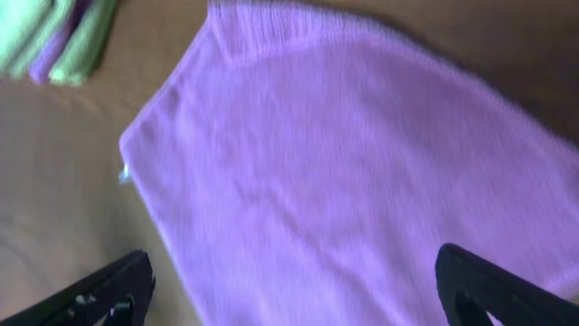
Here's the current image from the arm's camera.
Distance of the surface at (88, 200) from the lens? Answer: 35.4 cm
What's the camera depth reading for the surface at (241, 120)? Answer: 25.1 cm
By how much does the camera's distance to the surface at (51, 121) exceed its distance to the surface at (334, 116)? Answer: 17.2 cm
Estimate how far the surface at (489, 242) lies from the surface at (314, 138) in the physical scene. Answer: 13.0 cm
What distance is the surface at (314, 138) from the camera at? Answer: 22.2 cm
Is the surface at (489, 242) more distant from the camera than 10 cm? Write 1 for yes and 0 for no. Answer: 1
How far is the surface at (88, 200) to the surface at (334, 116)? Answer: 32.0 cm
